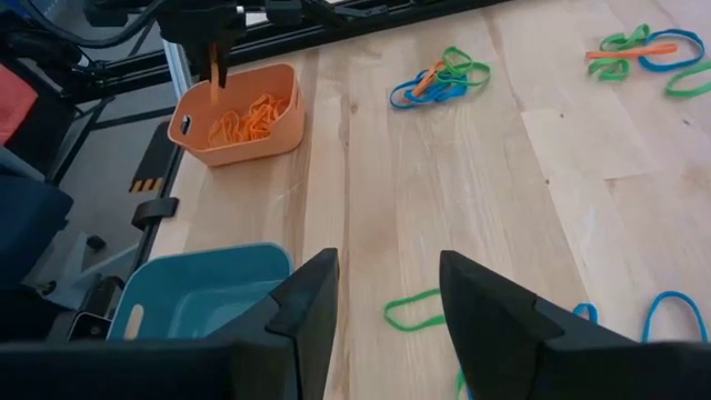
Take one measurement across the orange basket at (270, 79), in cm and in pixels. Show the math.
Real size ≈ 16.1 cm
Opposite edges: (168, 132), (302, 103)
Apparent size = √((302 − 168)² + (132 − 103)²) = 137 px
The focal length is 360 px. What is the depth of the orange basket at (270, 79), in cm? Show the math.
Depth = focal length × real size ÷ apparent size = 360 × 16.1 ÷ 137 = 42.3 cm
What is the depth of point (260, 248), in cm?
29.7
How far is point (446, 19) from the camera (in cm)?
50.2
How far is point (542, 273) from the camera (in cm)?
28.6
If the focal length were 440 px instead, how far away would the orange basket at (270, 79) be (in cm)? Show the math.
Depth = focal length × real size ÷ apparent size = 440 × 16.1 ÷ 137 = 51.7 cm
